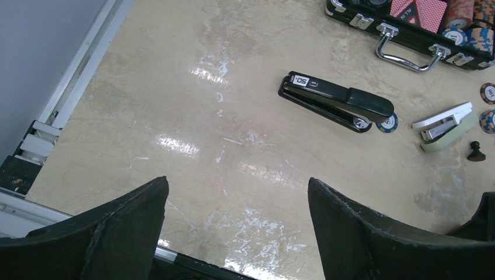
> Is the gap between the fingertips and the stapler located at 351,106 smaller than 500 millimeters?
Yes
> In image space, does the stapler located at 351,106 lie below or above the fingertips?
Above
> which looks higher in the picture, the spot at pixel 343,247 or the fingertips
The fingertips
